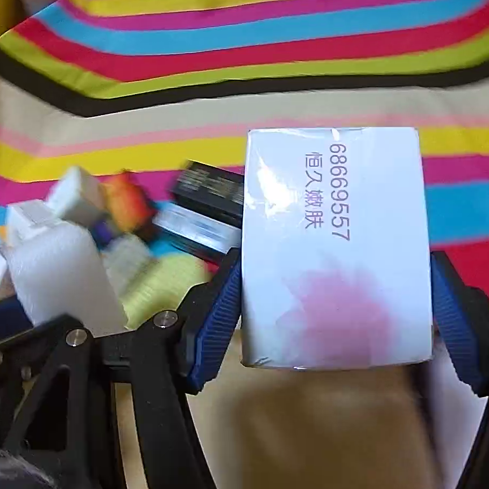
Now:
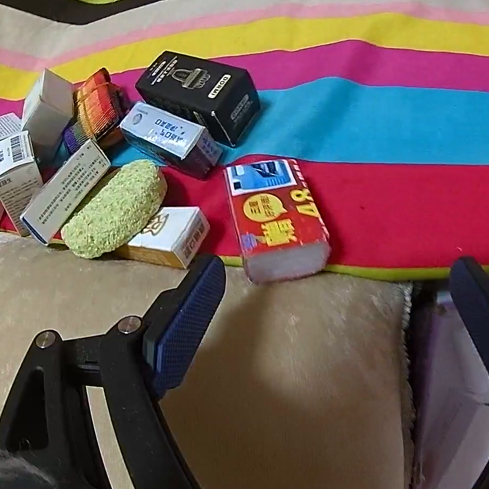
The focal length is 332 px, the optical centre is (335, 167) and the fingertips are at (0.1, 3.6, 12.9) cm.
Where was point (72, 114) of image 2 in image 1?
[102, 208]
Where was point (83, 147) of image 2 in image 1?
[124, 240]
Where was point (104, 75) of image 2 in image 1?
[129, 175]
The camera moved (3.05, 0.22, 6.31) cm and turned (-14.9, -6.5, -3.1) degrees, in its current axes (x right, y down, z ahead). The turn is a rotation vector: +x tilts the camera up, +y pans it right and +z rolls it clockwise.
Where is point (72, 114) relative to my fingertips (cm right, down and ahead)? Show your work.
Match in image 1: (102, 208)
Lens distortion: too large to triangulate
Depth ~ 20.2 cm
Right of the camera ~ -21.1 cm
Down from the camera ~ -4.3 cm
Offset = (right, down, depth) - fingertips = (-21.1, -4.3, 20.2) - (0.1, 3.6, 12.9) = (-21.2, -7.9, 7.3) cm
Would closing now pinch that exact spot? no
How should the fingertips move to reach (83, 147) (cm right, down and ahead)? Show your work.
Match in image 1: (124, 240)
Lens distortion: too large to triangulate
Depth ~ 16.9 cm
Right of the camera ~ -16.3 cm
Down from the camera ~ -1.3 cm
Offset = (right, down, depth) - fingertips = (-16.3, -1.3, 16.9) - (0.1, 3.6, 12.9) = (-16.4, -4.9, 4.0) cm
Would closing now pinch that exact spot? no
